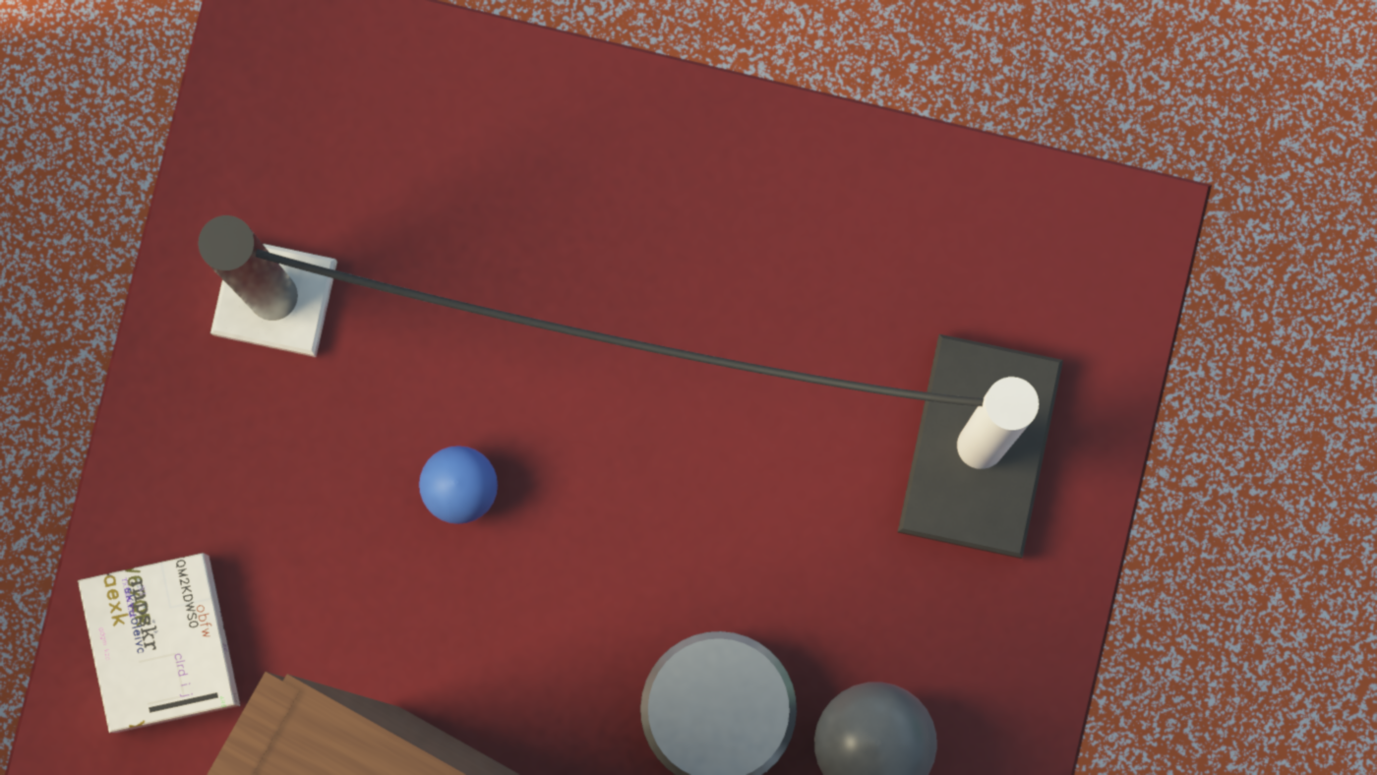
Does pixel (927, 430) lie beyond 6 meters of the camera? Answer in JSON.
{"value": false}

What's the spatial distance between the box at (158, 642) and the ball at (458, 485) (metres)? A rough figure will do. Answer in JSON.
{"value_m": 0.2}

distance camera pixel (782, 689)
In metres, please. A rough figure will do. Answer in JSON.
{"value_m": 2.4}

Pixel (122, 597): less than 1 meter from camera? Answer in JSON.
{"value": false}

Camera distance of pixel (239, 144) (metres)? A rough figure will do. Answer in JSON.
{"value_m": 2.5}

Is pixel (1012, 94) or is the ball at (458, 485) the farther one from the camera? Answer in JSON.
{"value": "pixel (1012, 94)"}

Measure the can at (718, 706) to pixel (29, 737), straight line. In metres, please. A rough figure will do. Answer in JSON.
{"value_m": 0.4}

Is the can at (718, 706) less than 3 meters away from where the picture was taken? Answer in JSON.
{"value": true}

